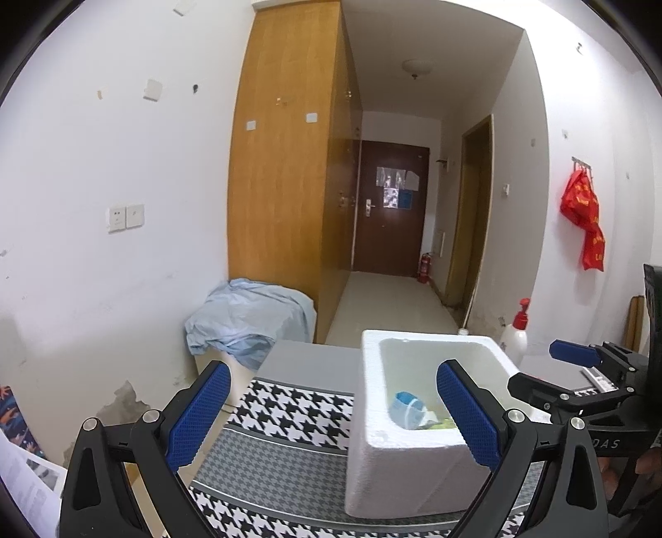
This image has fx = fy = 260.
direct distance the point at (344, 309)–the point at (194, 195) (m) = 1.86
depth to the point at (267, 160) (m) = 1.27
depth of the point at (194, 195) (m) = 1.06
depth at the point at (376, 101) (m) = 2.82
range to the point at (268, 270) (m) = 1.48
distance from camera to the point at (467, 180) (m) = 2.32
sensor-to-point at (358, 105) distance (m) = 2.57
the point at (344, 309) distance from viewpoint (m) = 2.59
